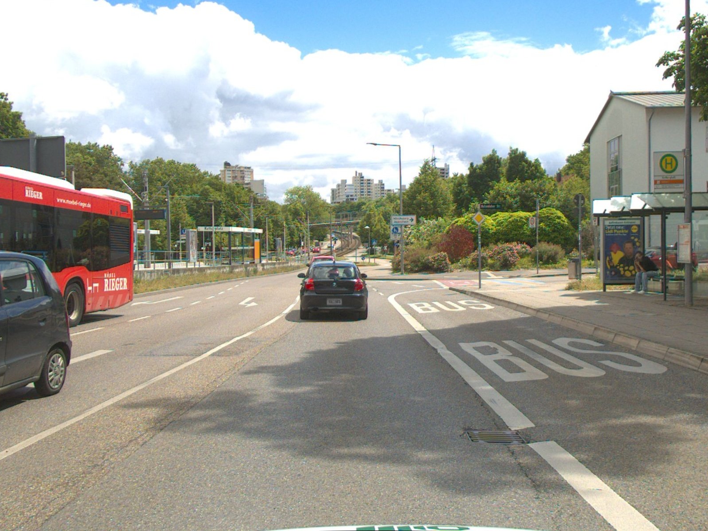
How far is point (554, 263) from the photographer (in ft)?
148

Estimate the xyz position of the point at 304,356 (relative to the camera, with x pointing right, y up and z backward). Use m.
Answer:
(-0.77, -1.35, -11.20)

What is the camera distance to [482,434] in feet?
21.0

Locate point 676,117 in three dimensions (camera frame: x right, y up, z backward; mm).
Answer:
(23585, 10319, -51471)

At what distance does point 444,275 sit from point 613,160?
26.2 m

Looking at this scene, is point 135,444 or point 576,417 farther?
point 576,417

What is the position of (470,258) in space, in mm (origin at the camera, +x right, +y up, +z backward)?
(7713, 440, -47072)

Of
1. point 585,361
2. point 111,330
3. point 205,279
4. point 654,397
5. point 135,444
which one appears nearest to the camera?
point 135,444

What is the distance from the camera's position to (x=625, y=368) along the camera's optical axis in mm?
9332

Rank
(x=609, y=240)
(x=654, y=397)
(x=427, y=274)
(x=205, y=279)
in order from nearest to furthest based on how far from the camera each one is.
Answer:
(x=654, y=397)
(x=609, y=240)
(x=205, y=279)
(x=427, y=274)

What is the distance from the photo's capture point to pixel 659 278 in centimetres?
2092

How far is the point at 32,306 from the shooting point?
741cm

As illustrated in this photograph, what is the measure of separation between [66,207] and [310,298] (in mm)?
5669

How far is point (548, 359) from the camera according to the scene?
1034 cm

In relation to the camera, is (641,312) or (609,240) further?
(609,240)

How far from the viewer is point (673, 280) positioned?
2117 centimetres

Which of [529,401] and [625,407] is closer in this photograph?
[625,407]

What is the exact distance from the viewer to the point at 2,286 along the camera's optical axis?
24.7 ft

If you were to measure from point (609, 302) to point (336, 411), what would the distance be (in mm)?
12296

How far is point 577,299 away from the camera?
61.8 feet

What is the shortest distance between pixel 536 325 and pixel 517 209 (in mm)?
52325

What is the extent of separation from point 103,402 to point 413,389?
11.4ft

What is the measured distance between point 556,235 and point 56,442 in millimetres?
52537
